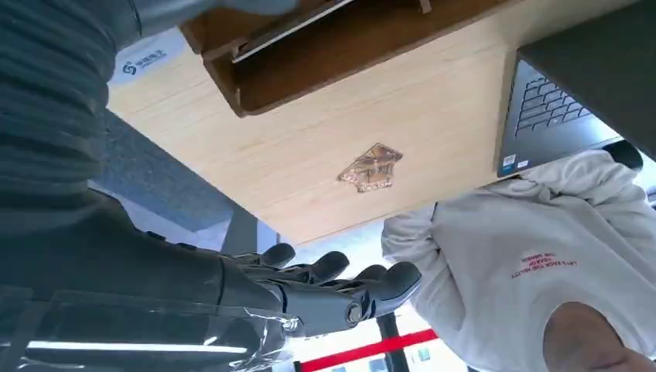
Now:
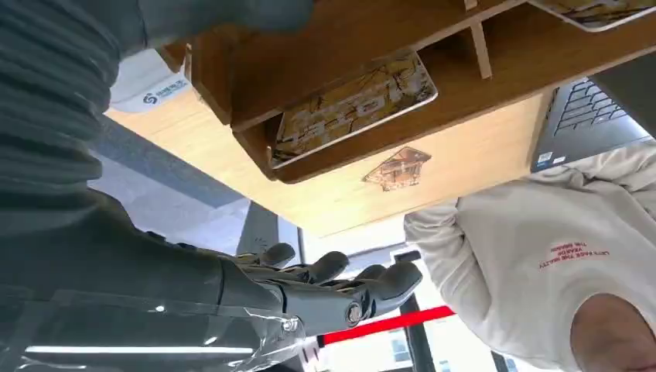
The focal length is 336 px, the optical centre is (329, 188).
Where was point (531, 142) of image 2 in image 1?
[495, 144]
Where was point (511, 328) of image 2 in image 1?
[486, 339]
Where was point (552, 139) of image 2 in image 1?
[514, 141]
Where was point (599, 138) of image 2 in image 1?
[557, 141]
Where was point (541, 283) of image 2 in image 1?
[514, 293]
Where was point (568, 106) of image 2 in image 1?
[524, 105]
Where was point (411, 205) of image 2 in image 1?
[387, 210]
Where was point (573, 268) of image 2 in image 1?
[543, 278]
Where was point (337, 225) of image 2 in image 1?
[314, 231]
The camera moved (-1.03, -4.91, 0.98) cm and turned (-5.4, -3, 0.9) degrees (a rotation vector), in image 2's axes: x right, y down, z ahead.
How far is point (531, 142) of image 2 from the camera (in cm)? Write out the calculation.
Same point in image 1: (495, 144)
Lens distortion: small
Corrected for the turn = (495, 144) rotated by (5.4, 3, -0.9) degrees = (520, 107)
Disparity in y = 107 - 142 = -35 px
Pixels from centre = 107 - 188 = -81 px
Depth = (focal length × move down - pixels from centre × move ahead) / disparity = (336 × (-4.91) - (-81) × 0.98) / (-35) = (-1649.76 - (-79.38)) / (-35) = -1570.38 / (-35) = 44.9 cm
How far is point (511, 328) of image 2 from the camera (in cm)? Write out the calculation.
Same point in image 1: (486, 339)
Lens distortion: small
Corrected for the turn = (486, 339) rotated by (5.4, 3, -0.9) degrees = (504, 303)
Disparity in y = 303 - 328 = -25 px
Pixels from centre = 303 - 188 = 115 px
Depth = (focal length × move down - pixels from centre × move ahead) / disparity = (336 × (-4.91) - 115 × 0.98) / (-25) = (-1649.76 - 112.7) / (-25) = -1762.46 / (-25) = 70.5 cm
